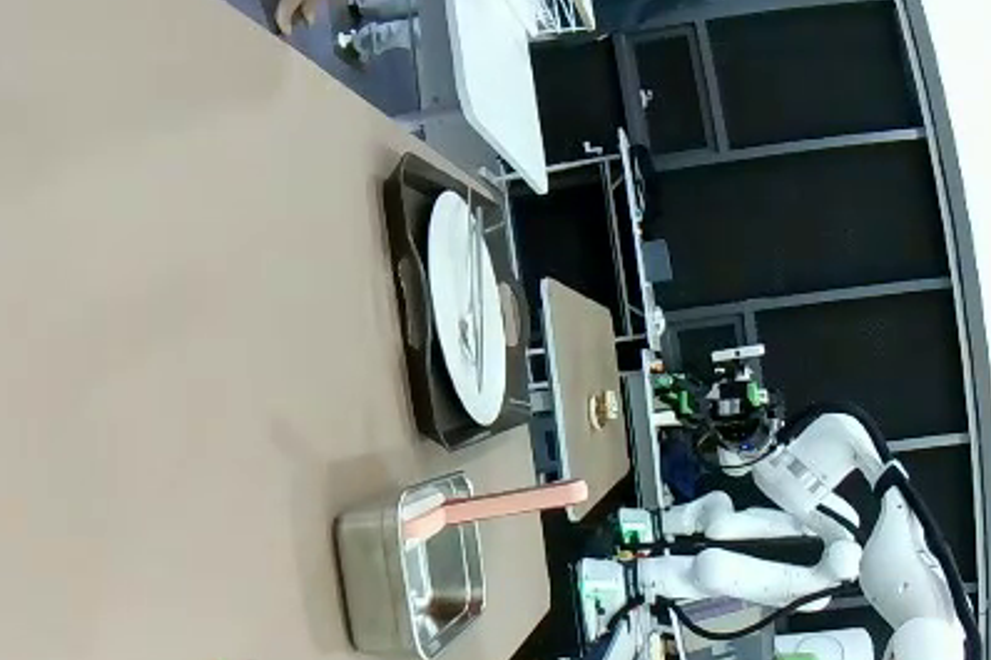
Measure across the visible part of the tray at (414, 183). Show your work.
Real size ≈ 29.5 cm
Opposite edges: (442, 170), (481, 439)
Size in pixels = √((481 − 442)² + (439 − 170)²) = 272 px
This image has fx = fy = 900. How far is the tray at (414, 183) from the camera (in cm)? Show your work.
Distance from the camera = focal length × real size / size in pixels = 900 × 29.5 / 272 = 97.6 cm
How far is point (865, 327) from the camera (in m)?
4.43
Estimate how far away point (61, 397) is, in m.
0.38
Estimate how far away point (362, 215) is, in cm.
76.3
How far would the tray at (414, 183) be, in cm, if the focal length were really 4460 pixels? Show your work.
Distance from the camera = focal length × real size / size in pixels = 4460 × 29.5 / 272 = 483.7 cm
